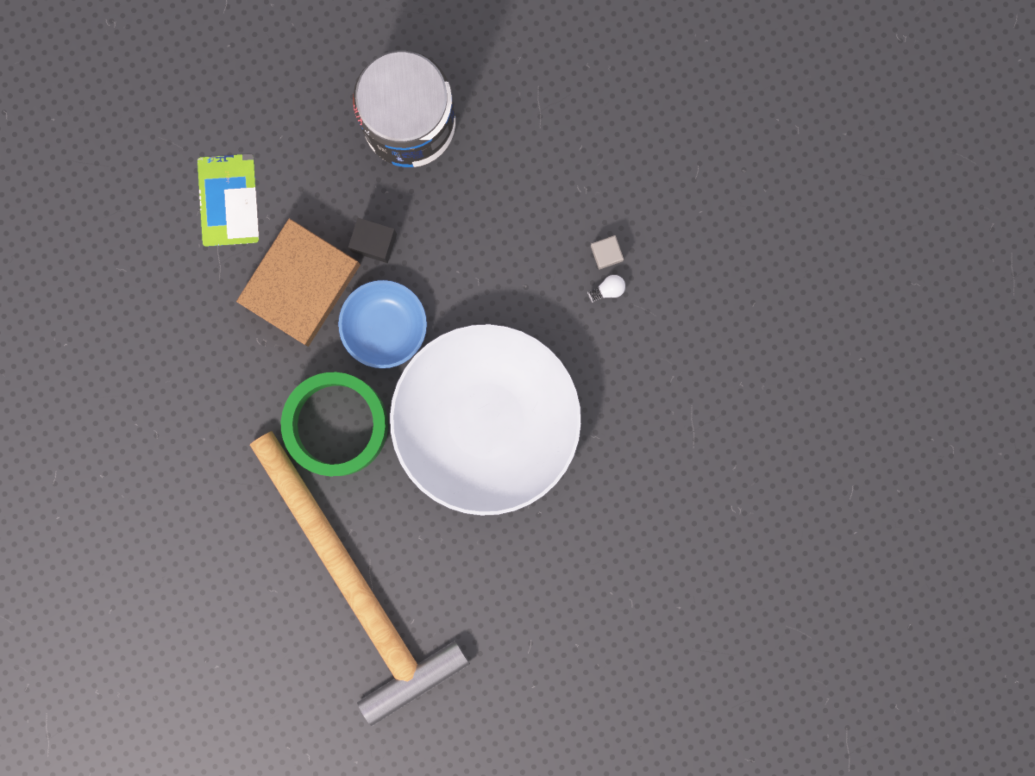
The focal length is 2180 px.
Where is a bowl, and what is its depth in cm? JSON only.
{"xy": [485, 419], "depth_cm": 208.5}
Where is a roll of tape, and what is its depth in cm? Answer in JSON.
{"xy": [297, 405], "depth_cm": 204.2}
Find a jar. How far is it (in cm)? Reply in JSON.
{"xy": [404, 108], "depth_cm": 195.0}
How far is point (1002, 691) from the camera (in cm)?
207.9
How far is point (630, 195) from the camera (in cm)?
209.7
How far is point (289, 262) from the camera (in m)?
2.06
